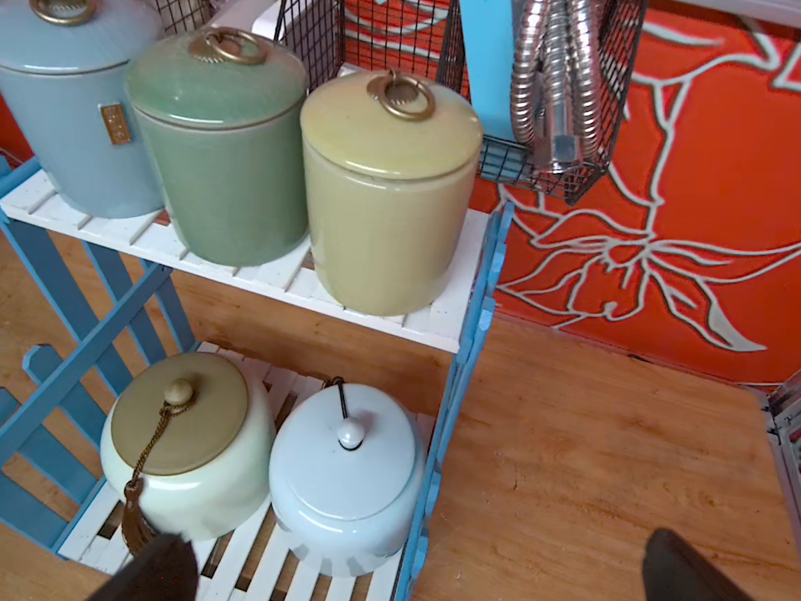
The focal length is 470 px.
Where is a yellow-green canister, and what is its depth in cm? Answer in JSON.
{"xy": [394, 133], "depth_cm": 18.4}
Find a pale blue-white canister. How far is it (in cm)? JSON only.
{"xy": [59, 37], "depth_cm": 20.9}
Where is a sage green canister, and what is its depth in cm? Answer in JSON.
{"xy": [217, 86], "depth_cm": 19.7}
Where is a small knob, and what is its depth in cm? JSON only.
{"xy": [352, 430], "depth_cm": 33.7}
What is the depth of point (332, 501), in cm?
32.7
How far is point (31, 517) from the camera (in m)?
0.360
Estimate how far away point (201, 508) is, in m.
0.359
